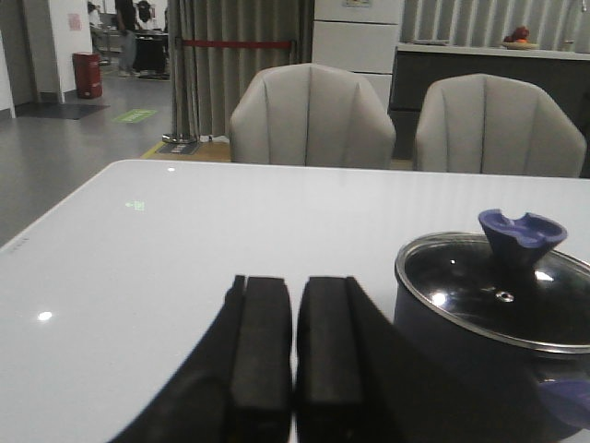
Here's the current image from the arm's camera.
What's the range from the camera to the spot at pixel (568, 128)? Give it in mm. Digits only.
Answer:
1270
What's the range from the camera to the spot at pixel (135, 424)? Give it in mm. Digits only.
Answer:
66
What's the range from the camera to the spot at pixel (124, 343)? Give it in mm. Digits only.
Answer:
401
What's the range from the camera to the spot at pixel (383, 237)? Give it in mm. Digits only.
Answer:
635
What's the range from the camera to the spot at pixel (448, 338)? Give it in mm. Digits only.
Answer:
311
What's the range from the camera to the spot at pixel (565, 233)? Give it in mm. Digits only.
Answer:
327
